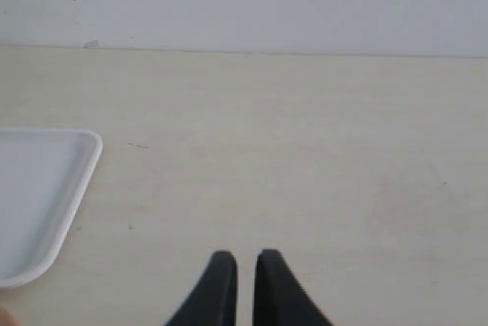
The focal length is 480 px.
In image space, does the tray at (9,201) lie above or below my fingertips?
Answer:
Above.
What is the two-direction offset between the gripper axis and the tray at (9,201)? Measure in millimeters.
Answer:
Left by 197 mm; down by 104 mm.
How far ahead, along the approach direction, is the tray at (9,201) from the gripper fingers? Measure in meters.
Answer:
About 0.265 m.
